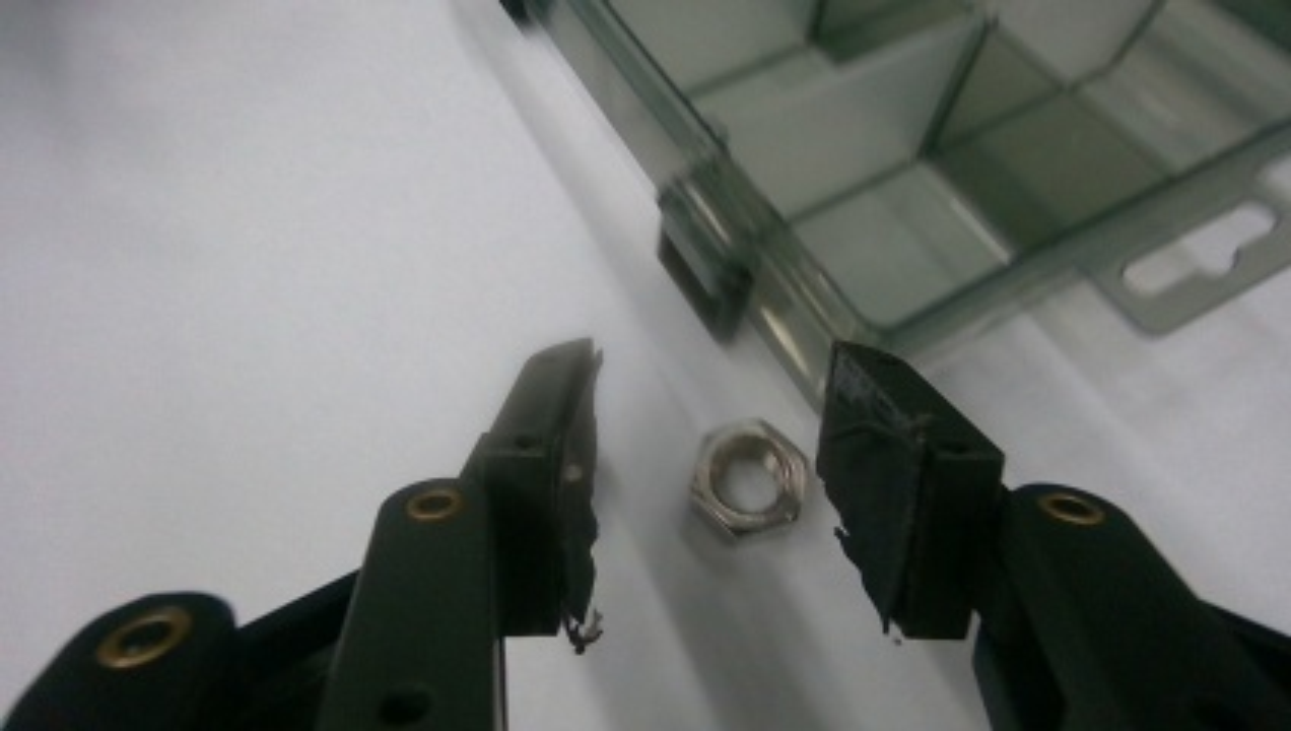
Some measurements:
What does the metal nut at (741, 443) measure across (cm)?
2.2 cm
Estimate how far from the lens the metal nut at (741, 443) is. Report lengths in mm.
130 mm
